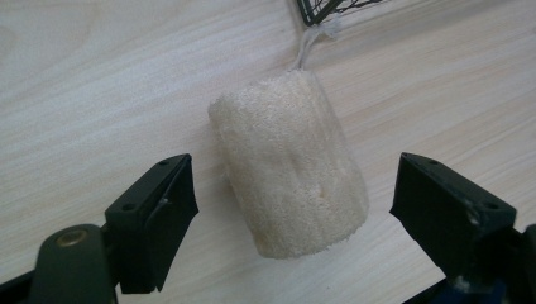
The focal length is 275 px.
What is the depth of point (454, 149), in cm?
20.6
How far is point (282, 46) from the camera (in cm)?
17.0
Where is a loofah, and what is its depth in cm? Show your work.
Position in the image: (291, 169)
Edge pixels: (272, 78), (308, 254)
Size in pixels = sqrt((308 - 272)**2 + (254 - 78)**2) = 180 px
Real size ~ 7.7 cm
Depth = focal length * real size / size in pixels = 275 * 7.7 / 180 = 11.8 cm
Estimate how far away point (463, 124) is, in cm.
20.6
